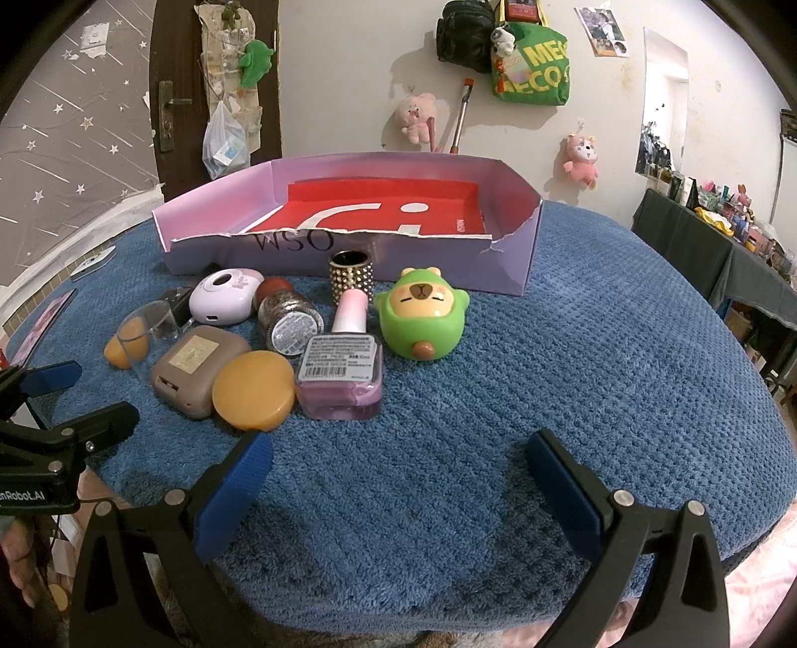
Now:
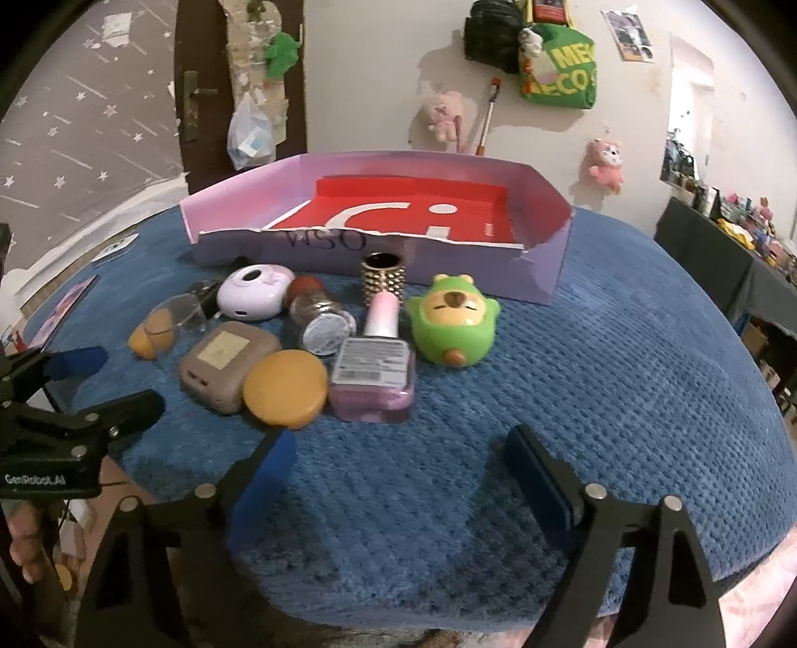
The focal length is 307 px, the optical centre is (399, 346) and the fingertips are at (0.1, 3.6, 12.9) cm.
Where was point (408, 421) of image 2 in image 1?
[378, 416]
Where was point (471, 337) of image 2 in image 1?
[439, 328]
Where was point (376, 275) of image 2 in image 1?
[343, 272]
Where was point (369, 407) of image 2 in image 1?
[338, 404]
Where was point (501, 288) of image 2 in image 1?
[472, 281]
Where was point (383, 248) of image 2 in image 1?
[350, 246]
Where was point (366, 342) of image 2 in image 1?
[333, 338]
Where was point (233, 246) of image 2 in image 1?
[205, 253]
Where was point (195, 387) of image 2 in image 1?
[167, 393]
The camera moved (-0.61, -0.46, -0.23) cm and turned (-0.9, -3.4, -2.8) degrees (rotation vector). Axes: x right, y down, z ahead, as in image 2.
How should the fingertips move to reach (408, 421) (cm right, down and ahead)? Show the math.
In image 1: (378, 416)
Lens distortion: small
With the camera's turn undone = (378, 416) rotated by (0.9, 3.4, 2.8) degrees = (393, 410)
Disparity in x = 393 - 408 = -15 px
Pixels from centre = 393 - 399 = -6 px
Depth = (focal length × move right - pixels from centre × move ahead) / disparity = (307 × (-0.61) - (-6) × (-0.23)) / (-15) = (-187.27 - 1.38) / (-15) = -188.65 / (-15) = 12.6 cm
Right of the camera = (x - centre x) × depth / focal length = (408 - 399) × 12.6 / 307 = 0.4 cm
Down from the camera = (y - centre y) × depth / focal length = (421 - 346) × 12.6 / 307 = 3.1 cm
From the fingertips = (right, down, depth) - fingertips = (0.4, 3.1, 12.6) - (0.1, 3.6, 12.9) = (0.3, -0.5, -0.3) cm
Between the fingers? yes
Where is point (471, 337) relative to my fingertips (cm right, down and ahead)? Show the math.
In image 1: (439, 328)
Lens distortion: too large to triangulate
Estimated depth ≈ 13.2 cm
Right of the camera = (x - centre x) × depth / focal length = (471 - 399) × 13.2 / 307 = 3.1 cm
Down from the camera = (y - centre y) × depth / focal length = (337 - 346) × 13.2 / 307 = -0.4 cm
From the fingertips = (right, down, depth) - fingertips = (3.1, -0.4, 13.2) - (0.1, 3.6, 12.9) = (3.0, -4.0, 0.3) cm
Between the fingers? no
